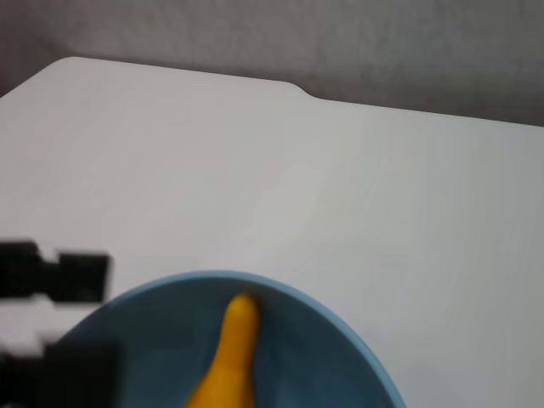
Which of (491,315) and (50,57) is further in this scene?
(50,57)

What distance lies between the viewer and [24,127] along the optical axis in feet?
2.06

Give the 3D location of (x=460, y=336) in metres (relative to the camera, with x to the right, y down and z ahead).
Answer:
(0.112, 0.080, 0.318)

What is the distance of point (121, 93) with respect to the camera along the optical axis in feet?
2.16

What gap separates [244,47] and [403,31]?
19.7cm

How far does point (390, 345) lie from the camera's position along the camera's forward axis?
32.1cm

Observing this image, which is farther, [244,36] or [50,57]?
[50,57]

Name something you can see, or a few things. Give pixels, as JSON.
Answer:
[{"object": "banana", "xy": [231, 348]}, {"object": "bowl", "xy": [289, 348]}]

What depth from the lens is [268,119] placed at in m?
0.55

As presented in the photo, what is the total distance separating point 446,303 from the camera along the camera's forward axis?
0.34m

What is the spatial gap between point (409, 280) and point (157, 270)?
192 millimetres

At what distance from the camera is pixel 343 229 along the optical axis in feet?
1.33

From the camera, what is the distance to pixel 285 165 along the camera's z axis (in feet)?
1.58

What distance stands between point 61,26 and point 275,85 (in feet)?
1.15

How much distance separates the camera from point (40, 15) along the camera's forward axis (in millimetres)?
742

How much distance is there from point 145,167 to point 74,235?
10.1 centimetres

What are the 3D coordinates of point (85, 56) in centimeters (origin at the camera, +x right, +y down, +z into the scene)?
(-28.0, -21.6, 75.6)

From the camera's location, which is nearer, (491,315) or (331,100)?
(491,315)
